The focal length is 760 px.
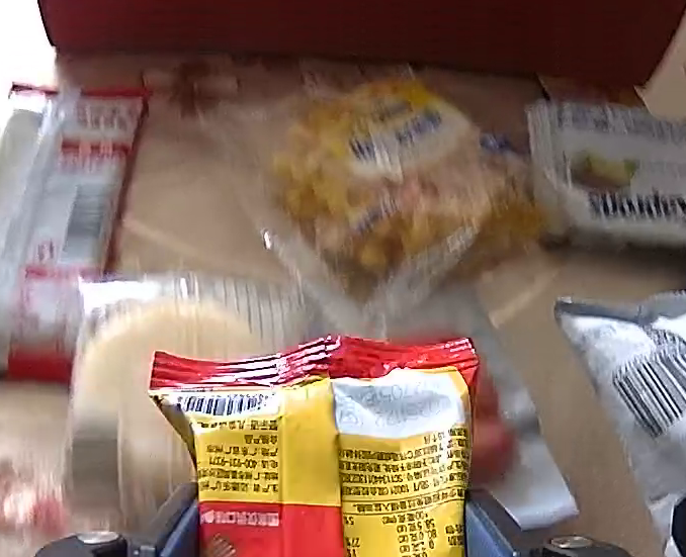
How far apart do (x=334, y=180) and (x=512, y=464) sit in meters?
0.107

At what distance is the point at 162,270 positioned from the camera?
0.838 ft

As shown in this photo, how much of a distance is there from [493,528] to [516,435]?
11.6 cm

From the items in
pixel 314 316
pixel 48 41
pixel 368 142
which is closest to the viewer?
pixel 314 316

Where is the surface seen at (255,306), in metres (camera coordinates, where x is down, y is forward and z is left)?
(0.008, 0.211, 0.025)

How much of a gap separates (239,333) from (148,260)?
2.75 inches

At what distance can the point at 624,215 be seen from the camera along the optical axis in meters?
0.273

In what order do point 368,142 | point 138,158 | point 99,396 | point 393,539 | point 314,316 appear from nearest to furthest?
point 393,539
point 99,396
point 314,316
point 368,142
point 138,158

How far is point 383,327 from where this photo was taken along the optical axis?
0.233 meters

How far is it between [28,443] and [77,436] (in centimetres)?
4.8

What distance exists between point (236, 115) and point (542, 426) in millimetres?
169

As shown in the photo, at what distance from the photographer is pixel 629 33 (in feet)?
1.000

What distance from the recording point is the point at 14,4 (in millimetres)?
329

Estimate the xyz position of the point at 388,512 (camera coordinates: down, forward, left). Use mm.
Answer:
(43, 136, -8)

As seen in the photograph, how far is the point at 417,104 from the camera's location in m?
0.271

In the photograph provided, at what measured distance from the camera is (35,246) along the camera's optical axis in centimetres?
24.3

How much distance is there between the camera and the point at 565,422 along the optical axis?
24.2 cm

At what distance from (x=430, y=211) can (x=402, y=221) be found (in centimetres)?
1.1

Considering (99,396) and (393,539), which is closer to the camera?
(393,539)

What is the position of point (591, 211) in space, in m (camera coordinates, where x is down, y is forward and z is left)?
(-0.026, 0.272, -0.093)

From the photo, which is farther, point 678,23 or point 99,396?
point 678,23

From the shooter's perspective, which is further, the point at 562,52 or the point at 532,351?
the point at 562,52

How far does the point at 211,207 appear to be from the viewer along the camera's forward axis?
0.273 m
